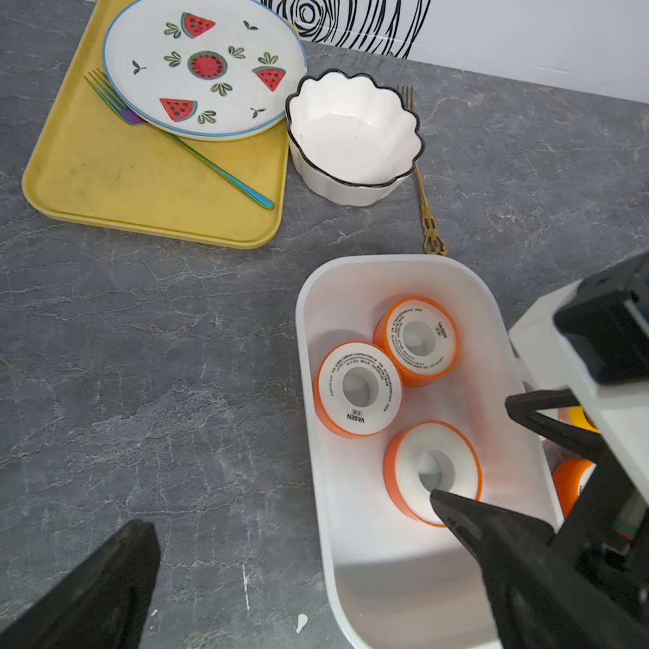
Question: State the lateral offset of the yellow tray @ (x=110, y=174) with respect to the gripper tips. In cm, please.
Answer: Left: 19.3 cm

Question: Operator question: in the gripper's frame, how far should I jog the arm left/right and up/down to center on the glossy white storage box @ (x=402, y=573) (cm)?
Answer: Right: 6.3 cm and down: 18.5 cm

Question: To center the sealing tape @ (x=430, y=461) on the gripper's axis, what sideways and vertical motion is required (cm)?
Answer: Right: 9.3 cm and down: 13.6 cm

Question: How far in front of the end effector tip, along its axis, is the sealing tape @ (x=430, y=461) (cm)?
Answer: 15.6 cm

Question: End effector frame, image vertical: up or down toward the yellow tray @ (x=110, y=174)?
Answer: Up

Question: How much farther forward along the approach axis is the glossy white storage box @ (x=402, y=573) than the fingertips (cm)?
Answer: 10.1 cm

